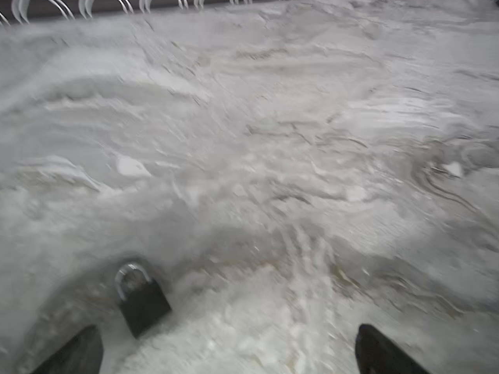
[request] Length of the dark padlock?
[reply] Best guess, 2.1 in.
